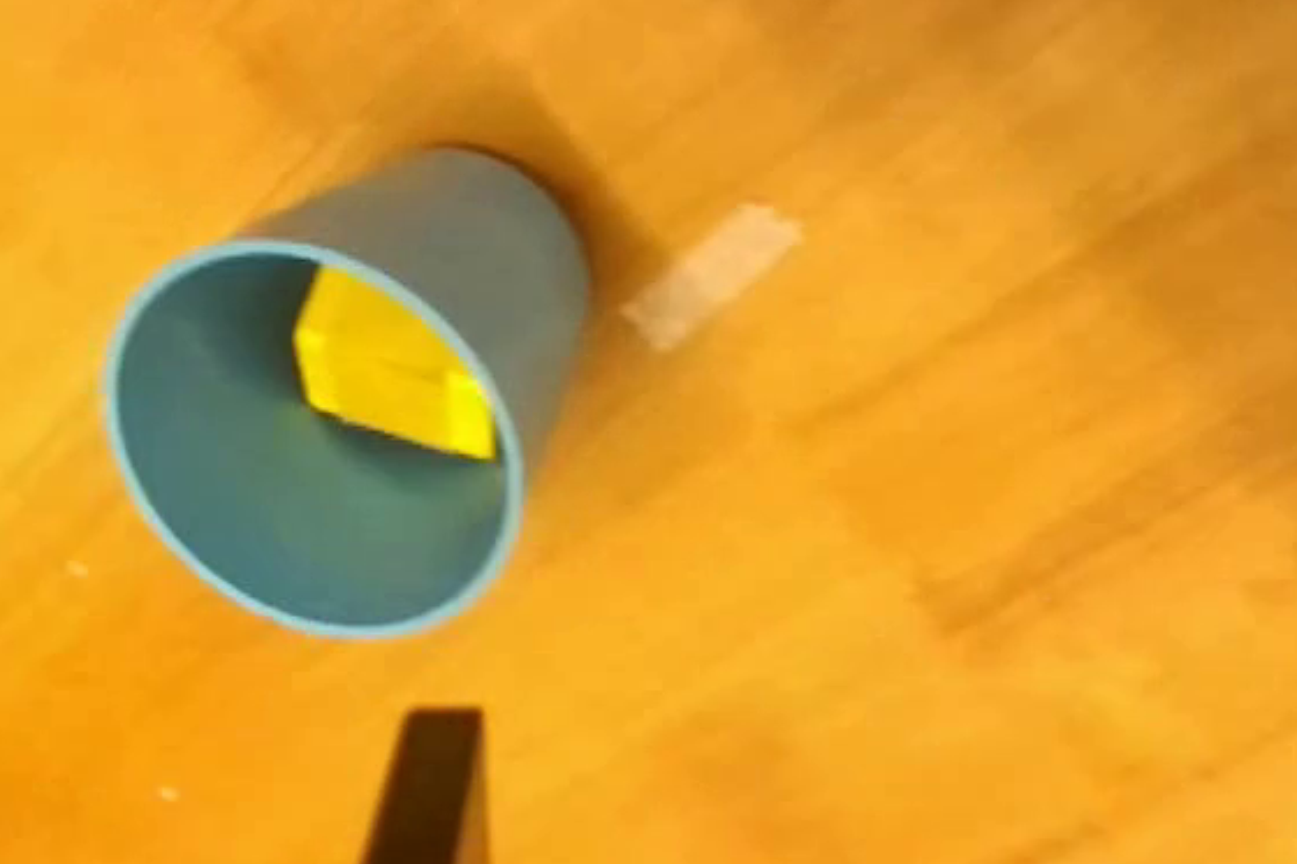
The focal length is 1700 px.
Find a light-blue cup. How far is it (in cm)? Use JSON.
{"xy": [350, 526], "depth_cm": 35.1}
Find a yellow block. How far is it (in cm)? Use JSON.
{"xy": [380, 371], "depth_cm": 35.0}
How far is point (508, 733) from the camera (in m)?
0.44
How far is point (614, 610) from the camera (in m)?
0.41
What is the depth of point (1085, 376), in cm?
35.1
